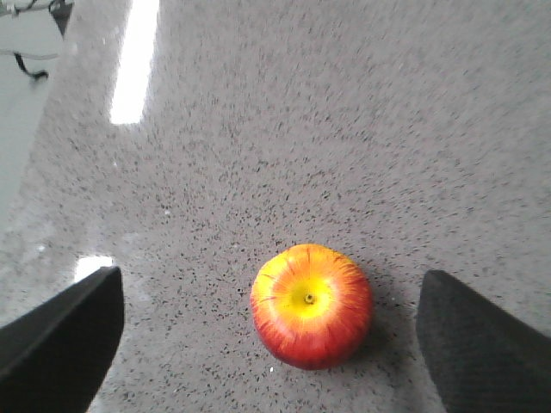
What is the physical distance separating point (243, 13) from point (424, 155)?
232 millimetres

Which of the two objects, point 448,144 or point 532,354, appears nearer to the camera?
point 532,354

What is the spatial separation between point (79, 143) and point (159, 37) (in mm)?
135

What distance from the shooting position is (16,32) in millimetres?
1670

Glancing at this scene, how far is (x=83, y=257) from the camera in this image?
1.064 feet

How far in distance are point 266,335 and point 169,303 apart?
3.84 inches

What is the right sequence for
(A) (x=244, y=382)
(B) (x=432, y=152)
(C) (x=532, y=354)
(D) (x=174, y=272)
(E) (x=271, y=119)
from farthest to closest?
(E) (x=271, y=119) > (B) (x=432, y=152) > (D) (x=174, y=272) > (A) (x=244, y=382) > (C) (x=532, y=354)

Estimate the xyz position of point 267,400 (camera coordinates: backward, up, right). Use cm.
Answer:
(-27.1, -13.2, -0.4)

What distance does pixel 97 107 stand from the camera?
389 mm

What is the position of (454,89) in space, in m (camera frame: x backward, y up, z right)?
(-0.370, 0.089, 0.156)

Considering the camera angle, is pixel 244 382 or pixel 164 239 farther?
pixel 164 239

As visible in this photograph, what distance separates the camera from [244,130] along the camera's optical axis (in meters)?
0.366

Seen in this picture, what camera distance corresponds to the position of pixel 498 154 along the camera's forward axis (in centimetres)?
33.9

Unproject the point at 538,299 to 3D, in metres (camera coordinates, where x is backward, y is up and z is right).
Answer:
(-0.288, -0.072, 0.177)

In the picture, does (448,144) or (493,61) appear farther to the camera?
(493,61)

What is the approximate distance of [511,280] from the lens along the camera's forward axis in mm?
294

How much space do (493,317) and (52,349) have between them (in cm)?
8.6

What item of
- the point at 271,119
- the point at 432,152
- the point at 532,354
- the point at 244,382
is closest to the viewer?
the point at 532,354

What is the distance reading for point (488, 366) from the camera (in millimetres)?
80

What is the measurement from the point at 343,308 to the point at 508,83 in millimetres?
264

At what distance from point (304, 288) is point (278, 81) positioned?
216 millimetres

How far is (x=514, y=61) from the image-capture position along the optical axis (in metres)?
0.379

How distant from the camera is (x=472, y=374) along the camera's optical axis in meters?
0.086
